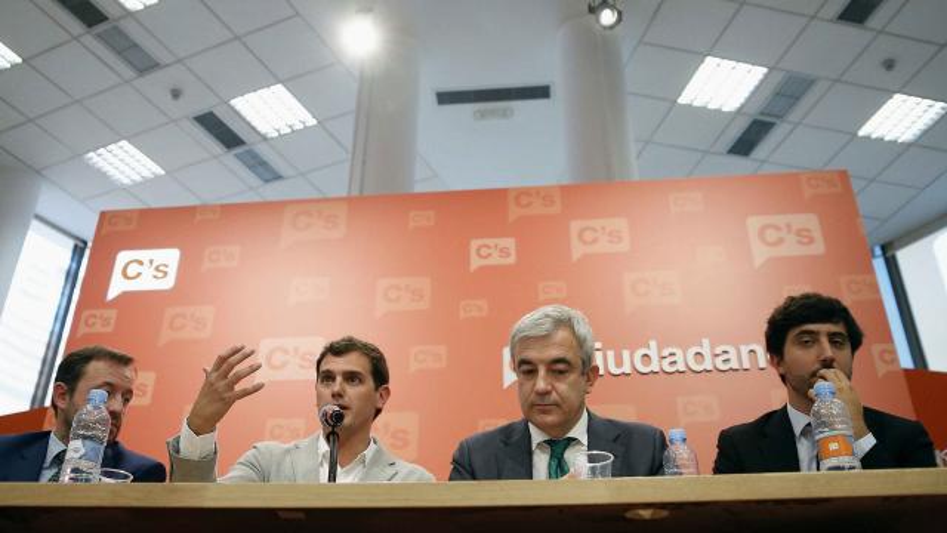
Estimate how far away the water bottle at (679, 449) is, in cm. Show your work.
Opposite edges: (681, 428), (681, 475)
Actual size ≈ 11.1 cm
Apparent size = 475 - 428 = 47 px
Focal length ≈ 720 px
Depth = focal length * actual size / apparent size = 720 * 11.1 / 47 = 170.0 cm
